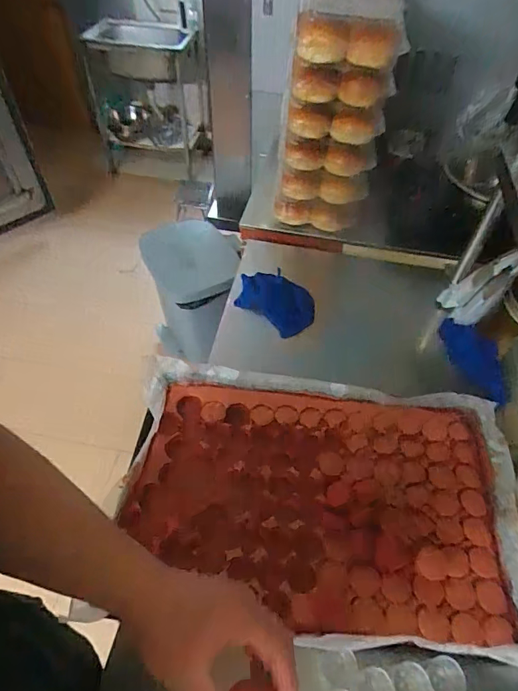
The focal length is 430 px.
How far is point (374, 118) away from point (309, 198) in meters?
0.218

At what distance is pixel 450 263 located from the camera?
3.422 ft

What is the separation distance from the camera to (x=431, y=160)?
1.066 m

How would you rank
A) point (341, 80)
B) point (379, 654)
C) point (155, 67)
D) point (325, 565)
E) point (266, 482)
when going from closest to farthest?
point (379, 654) → point (325, 565) → point (266, 482) → point (341, 80) → point (155, 67)

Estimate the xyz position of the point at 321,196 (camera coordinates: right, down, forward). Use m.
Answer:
(0.150, -0.358, 1.042)

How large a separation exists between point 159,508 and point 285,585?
8.49 inches

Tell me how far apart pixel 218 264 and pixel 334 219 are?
0.576 m

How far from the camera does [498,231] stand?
93.5 centimetres

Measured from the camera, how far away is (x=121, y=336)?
6.527 ft

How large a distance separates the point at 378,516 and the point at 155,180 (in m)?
2.148

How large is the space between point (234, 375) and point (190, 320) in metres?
1.059

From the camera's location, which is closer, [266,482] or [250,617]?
[250,617]

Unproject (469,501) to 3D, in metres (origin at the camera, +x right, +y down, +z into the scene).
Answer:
(0.336, 0.249, 0.674)

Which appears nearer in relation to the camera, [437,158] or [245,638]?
[245,638]

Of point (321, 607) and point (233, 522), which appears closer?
point (321, 607)

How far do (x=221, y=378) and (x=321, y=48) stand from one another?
66.7 centimetres

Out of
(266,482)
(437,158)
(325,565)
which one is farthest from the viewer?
(437,158)

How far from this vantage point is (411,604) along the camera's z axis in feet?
1.927

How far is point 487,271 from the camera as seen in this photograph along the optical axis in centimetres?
87.9

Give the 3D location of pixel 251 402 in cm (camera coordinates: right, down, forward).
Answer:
(-1.3, 10.3, 77.8)

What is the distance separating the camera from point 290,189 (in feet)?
3.423

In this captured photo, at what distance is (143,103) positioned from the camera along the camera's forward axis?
2.393 meters

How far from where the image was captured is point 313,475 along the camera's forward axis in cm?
70.4
